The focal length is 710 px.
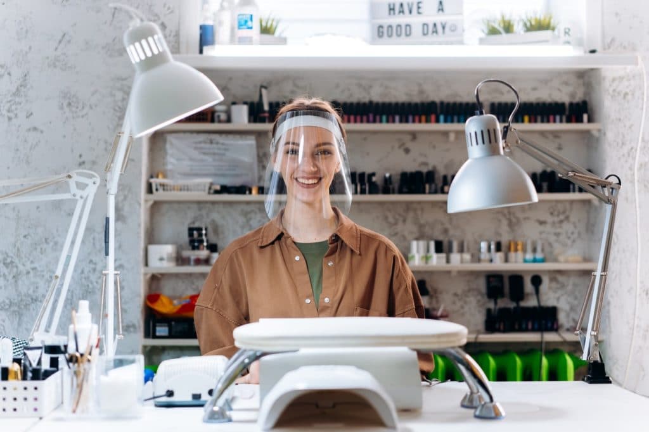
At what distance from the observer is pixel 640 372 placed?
393cm

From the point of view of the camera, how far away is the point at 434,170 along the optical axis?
4.13 m

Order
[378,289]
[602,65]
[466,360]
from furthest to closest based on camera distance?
[602,65]
[378,289]
[466,360]

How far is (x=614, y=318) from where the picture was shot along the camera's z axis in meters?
3.94

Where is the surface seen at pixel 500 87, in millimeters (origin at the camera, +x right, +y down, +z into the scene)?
(1034, -758, 4156)

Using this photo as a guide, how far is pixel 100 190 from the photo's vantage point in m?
3.87

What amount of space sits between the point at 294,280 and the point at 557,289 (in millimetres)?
2444

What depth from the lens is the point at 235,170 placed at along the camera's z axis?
401 centimetres

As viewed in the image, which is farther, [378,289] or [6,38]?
[6,38]

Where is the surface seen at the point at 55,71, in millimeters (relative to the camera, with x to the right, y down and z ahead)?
(-1494, -804, 3924)

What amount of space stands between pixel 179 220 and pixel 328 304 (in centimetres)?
212

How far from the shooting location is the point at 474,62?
3773 millimetres

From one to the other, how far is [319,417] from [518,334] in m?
2.78

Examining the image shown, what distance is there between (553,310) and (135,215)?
2.41 metres

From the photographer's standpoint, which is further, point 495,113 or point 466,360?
point 495,113

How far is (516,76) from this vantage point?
416 cm

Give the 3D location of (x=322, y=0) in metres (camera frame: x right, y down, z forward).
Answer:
(-0.01, -1.27, 4.18)

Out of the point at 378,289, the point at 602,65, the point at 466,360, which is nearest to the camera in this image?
the point at 466,360

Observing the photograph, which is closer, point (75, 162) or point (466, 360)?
point (466, 360)

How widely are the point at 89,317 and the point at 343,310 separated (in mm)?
837

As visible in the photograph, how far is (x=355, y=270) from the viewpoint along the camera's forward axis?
2.24 m

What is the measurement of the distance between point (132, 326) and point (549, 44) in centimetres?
273

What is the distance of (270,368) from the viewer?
4.54 ft
